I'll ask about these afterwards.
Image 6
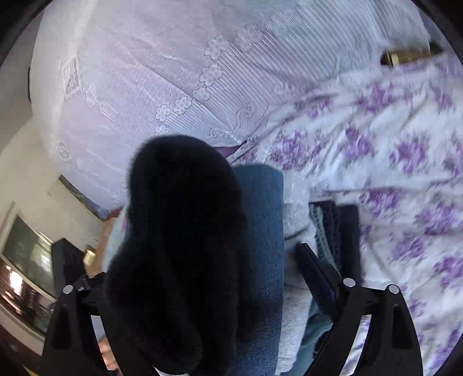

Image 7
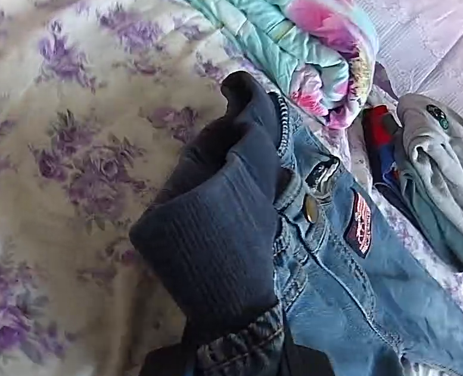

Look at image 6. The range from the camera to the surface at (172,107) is 343 millimetres.
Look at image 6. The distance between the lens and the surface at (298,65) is 180 millimetres.
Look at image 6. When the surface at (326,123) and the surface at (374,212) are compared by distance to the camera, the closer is the surface at (374,212).
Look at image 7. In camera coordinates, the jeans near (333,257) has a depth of 250 millimetres.
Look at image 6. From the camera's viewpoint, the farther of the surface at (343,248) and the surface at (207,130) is the surface at (207,130).
